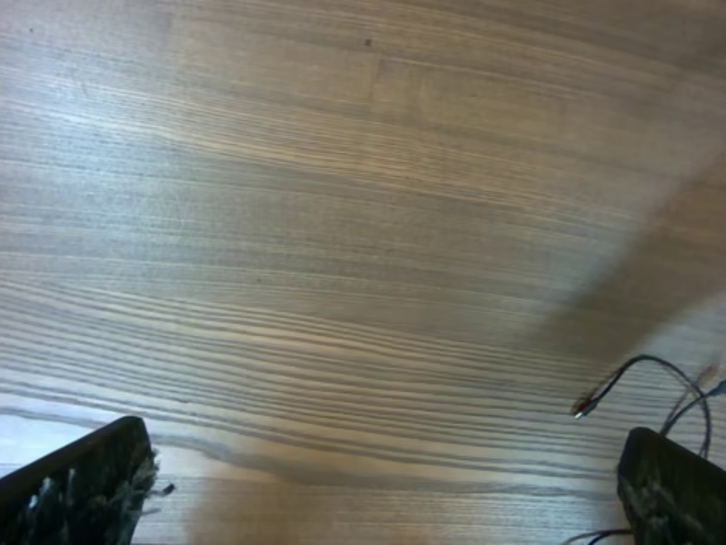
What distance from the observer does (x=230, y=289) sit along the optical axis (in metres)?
0.41

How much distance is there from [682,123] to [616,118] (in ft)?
0.23

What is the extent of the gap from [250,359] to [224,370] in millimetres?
23

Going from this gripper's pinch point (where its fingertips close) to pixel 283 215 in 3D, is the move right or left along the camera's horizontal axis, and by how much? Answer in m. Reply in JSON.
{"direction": "left", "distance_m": 0.070}

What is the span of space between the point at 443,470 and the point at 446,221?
22.7cm

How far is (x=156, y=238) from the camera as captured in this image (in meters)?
0.40

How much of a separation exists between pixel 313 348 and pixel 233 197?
0.14m

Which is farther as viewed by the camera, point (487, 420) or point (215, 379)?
point (487, 420)

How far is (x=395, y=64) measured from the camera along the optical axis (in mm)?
407

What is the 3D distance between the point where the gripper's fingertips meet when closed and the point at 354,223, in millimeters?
330

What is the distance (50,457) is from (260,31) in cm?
38.9

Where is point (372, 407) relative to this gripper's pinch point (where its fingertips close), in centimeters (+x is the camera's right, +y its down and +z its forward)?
(0.4, 8.6, 33.8)

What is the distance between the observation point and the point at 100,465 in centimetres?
8.1

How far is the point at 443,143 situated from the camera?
0.42 metres

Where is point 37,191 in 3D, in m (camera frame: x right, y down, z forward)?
(-0.251, -0.062, 0.391)

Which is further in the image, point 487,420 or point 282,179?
point 487,420

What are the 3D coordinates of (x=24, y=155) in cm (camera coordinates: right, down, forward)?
(-25.8, -9.0, 38.8)

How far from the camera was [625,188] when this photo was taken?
437 mm

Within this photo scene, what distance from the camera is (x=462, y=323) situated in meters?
0.43

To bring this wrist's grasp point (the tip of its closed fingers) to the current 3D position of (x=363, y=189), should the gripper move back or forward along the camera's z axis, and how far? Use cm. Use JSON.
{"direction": "forward", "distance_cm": 31.9}

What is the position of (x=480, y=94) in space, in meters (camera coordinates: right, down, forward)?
(0.101, -0.153, 0.416)

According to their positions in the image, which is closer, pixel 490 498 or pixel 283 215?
pixel 283 215

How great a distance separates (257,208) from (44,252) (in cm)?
16.7

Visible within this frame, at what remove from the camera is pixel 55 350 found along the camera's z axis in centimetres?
40.4

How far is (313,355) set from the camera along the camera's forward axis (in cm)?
42.4
